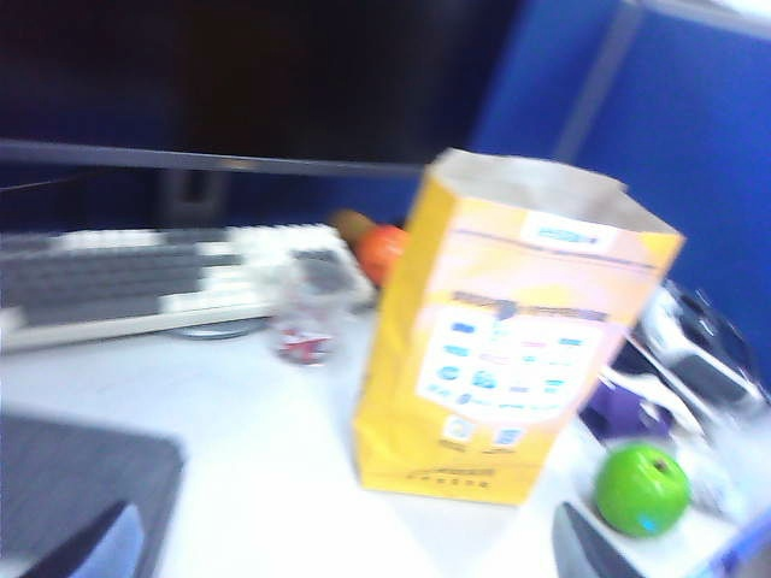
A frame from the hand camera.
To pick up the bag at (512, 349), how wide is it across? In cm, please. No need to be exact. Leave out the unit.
17
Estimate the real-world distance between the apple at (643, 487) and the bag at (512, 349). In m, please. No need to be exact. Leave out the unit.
0.21
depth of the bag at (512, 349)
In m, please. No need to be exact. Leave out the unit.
0.38
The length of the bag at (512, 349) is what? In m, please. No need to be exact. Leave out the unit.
0.29
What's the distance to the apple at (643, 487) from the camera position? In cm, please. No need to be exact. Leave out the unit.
47
